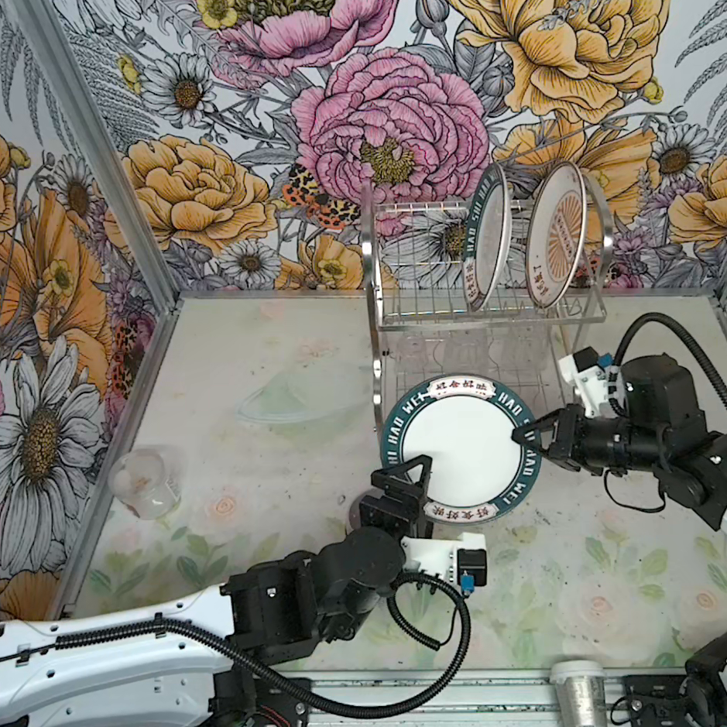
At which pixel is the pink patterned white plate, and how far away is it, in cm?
(553, 256), 85.9 cm
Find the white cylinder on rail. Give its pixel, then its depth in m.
(581, 699), 0.723 m
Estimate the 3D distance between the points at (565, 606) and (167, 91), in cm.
100.8
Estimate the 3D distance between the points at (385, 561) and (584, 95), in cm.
80.7
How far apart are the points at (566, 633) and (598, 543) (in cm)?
14.6
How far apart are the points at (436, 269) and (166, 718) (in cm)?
89.1
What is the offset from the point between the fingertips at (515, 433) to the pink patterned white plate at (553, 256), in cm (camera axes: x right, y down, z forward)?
7.1, -24.3, 10.5
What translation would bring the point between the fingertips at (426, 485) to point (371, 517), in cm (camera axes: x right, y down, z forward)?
-6.0, 1.5, -8.4
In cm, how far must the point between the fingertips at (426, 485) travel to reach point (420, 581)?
13.7
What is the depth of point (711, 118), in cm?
100.1
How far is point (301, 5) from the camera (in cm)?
86.5
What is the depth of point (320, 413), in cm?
106.7
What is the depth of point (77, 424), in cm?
96.6
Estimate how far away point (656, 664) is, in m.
0.791
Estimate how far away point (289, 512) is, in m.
0.934
